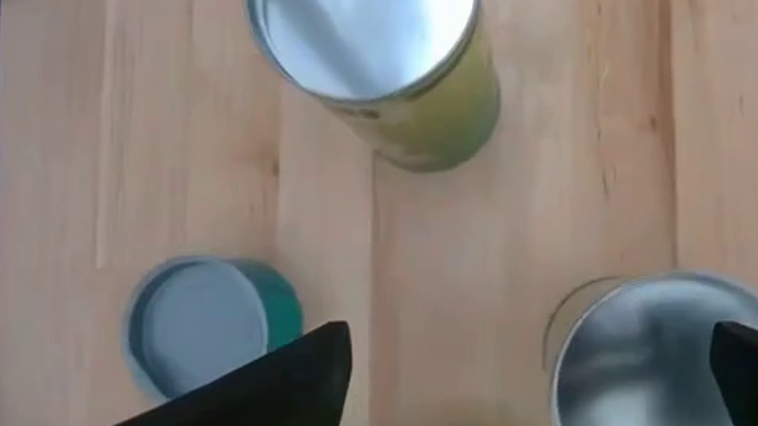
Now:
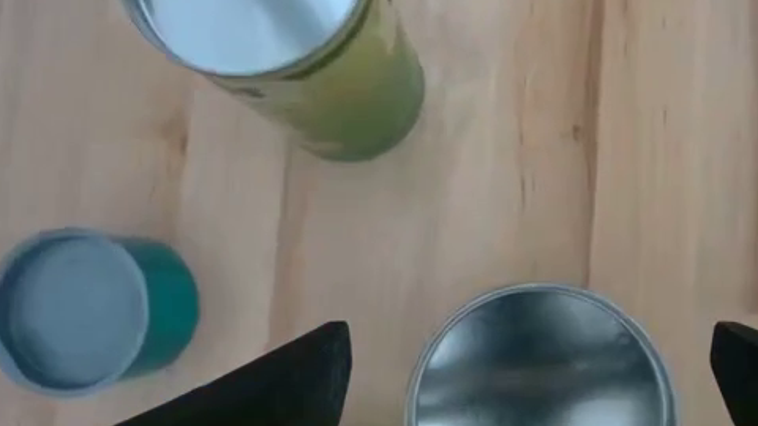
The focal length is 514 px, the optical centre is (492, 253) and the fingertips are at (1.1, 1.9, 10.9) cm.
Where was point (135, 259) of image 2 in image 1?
[248, 278]
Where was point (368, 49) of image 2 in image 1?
[468, 68]
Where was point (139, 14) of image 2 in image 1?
[263, 50]
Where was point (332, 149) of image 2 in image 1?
[423, 161]
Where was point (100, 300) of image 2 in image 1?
[219, 319]
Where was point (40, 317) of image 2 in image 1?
[167, 341]
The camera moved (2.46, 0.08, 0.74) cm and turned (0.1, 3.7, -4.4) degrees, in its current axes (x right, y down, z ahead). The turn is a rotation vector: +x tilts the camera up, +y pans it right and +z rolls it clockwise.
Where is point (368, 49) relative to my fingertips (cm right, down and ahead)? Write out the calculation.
Same point in image 1: (468, 68)
Lens distortion: small
With the camera's turn undone = (468, 68) rotated by (-0.1, -3.7, 4.4) degrees = (449, 66)
Shift in x = 449 − 368 = 81 px
Pixels from centre = 449 − 492 = -43 px
Depth = (focal length × move right − pixels from centre × move ahead) / shift = (514 × 2.46 − (-43) × 0.74) / 81 = (1264.44 − (-31.82)) / 81 = 1296.26 / 81 = 16.0 cm
Right of the camera = (x − centre x) × depth / focal length = (368 − 492) × 16.0 / 514 = -3.9 cm
Down from the camera = (y − centre y) × depth / focal length = (49 − 253) × 16.0 / 514 = -6.4 cm
Offset = (right, down, depth) − fingertips = (-3.9, -6.4, 16.0) − (1.1, 1.9, 10.9) = (-5.0, -8.3, 5.1) cm
Is that point where the fingertips would close? no
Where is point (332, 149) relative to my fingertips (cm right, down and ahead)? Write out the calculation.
Same point in image 1: (423, 161)
Lens distortion: small
With the camera's turn undone = (423, 161) rotated by (-0.1, -3.7, 4.4) degrees = (396, 155)
Shift in x = 396 − 332 = 64 px
Pixels from centre = 396 − 492 = -96 px
Depth = (focal length × move right − pixels from centre × move ahead) / shift = (514 × 2.46 − (-96) × 0.74) / 64 = (1264.44 − (-71.04)) / 64 = 1335.48 / 64 = 20.9 cm
Right of the camera = (x − centre x) × depth / focal length = (332 − 492) × 20.9 / 514 = -6.5 cm
Down from the camera = (y − centre y) × depth / focal length = (149 − 253) × 20.9 / 514 = -4.2 cm
Offset = (right, down, depth) − fingertips = (-6.5, -4.2, 20.9) − (1.1, 1.9, 10.9) = (-7.6, -6.1, 10.0) cm
Is that point where the fingertips would close? no
